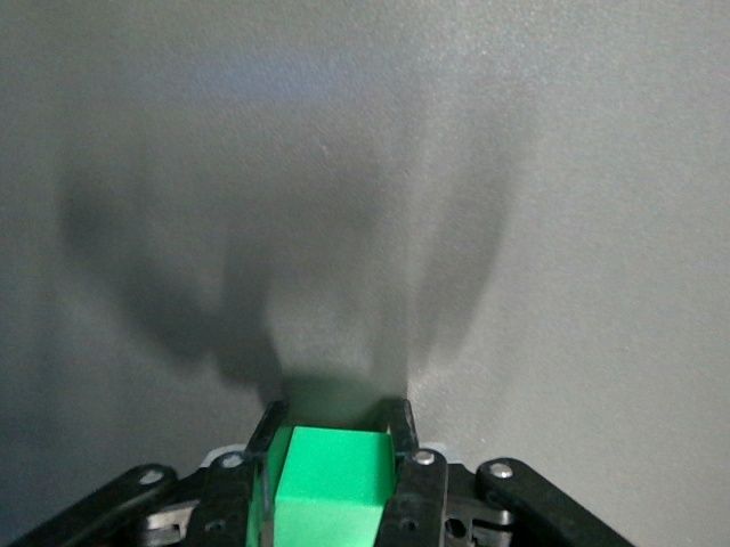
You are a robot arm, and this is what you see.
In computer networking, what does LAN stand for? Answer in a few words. Local area network.
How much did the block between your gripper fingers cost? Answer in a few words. Can't tell from the photo.
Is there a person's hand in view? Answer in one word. No
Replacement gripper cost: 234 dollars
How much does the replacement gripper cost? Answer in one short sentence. The replacement gripper costs 234 dollars.
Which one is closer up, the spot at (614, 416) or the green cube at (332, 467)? green cube at (332, 467)
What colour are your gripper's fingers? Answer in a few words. Mostly black.
